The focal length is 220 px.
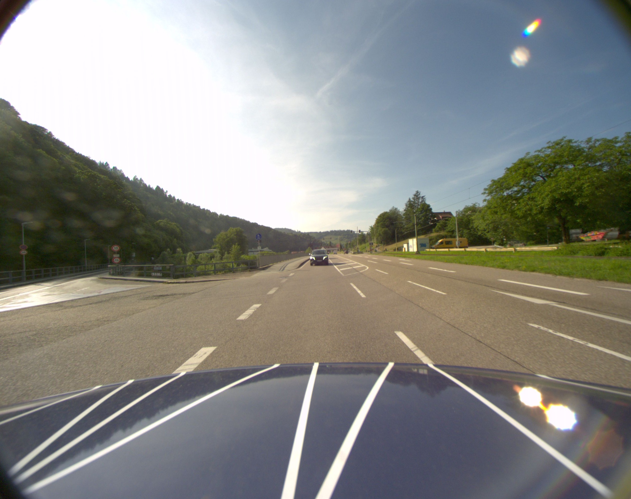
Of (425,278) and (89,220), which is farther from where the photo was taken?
(89,220)

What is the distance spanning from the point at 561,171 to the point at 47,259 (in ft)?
291

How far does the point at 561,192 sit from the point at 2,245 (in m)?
86.1

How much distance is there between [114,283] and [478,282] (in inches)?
890

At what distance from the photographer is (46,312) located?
25.3ft

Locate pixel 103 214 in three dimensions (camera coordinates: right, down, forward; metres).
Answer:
(-61.72, -10.80, 64.04)

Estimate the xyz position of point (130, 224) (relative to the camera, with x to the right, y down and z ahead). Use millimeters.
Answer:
(-63036, -9422, 75004)

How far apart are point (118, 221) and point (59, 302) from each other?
81206 millimetres

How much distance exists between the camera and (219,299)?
8.44 metres

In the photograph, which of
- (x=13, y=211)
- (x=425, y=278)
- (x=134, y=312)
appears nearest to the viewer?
(x=134, y=312)

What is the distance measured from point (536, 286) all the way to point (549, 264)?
4.07 meters

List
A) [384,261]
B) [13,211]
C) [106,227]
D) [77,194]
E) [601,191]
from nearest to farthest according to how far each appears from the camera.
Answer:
[384,261]
[601,191]
[13,211]
[77,194]
[106,227]

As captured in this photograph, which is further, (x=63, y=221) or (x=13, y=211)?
(x=63, y=221)

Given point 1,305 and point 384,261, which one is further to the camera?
point 384,261

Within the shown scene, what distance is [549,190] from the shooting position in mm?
21491

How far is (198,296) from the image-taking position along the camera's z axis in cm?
916

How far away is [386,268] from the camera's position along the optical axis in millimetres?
13932

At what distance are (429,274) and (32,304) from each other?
1735cm

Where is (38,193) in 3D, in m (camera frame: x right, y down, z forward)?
(-67.11, -14.10, 53.49)

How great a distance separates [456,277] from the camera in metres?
9.32

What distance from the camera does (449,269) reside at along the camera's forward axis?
1240 cm

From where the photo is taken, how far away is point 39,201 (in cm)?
5021

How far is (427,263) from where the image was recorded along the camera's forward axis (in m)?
15.8
